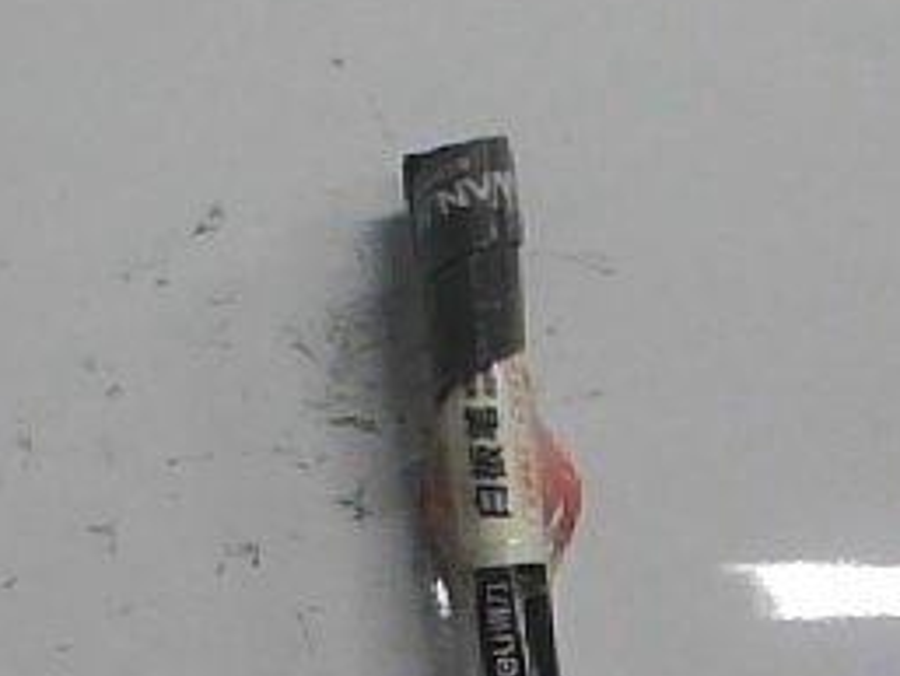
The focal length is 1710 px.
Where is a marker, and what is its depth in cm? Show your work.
Pixel: (506, 481)
Edges: (436, 530), (577, 500)
Size in pixels = sqrt((577 - 436)**2 + (530 - 500)**2) = 144 px
True size ~ 2.8 cm
Distance = focal length * true size / size in pixels = 1710 * 2.8 / 144 = 33.2 cm
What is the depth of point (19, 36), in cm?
37.6
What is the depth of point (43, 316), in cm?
36.8
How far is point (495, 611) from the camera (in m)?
0.31
